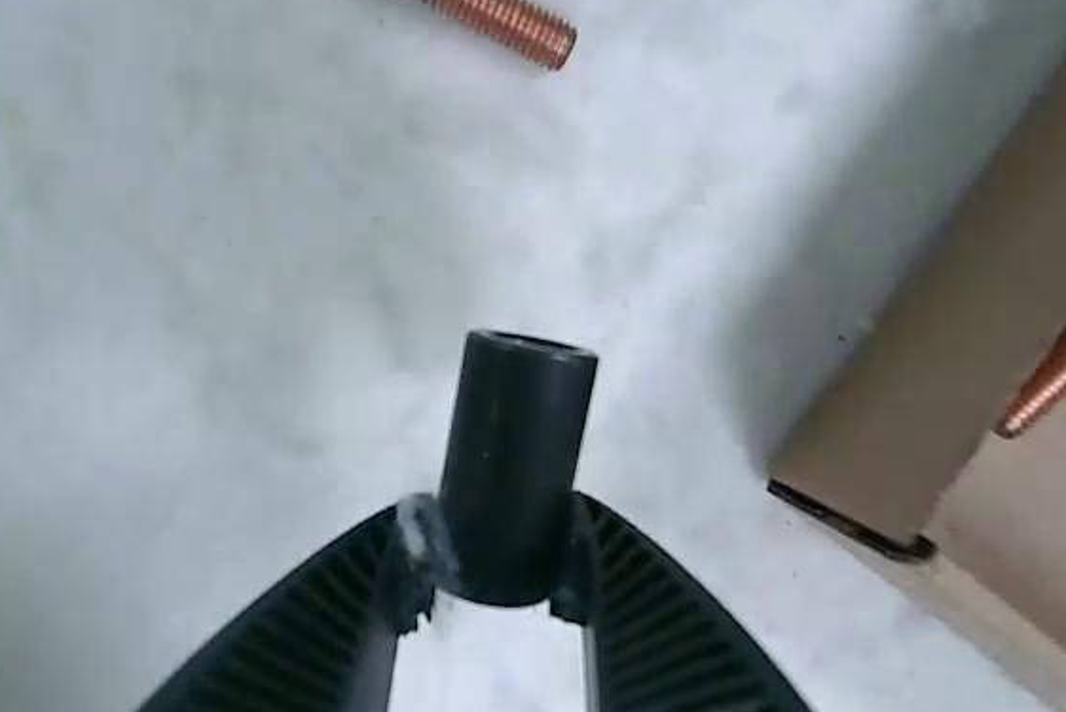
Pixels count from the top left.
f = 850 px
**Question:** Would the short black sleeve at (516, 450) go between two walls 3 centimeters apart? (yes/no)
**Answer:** Yes

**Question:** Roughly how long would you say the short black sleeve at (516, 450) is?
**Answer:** 3.8 centimeters

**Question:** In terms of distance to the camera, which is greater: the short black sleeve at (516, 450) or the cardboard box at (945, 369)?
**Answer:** The cardboard box

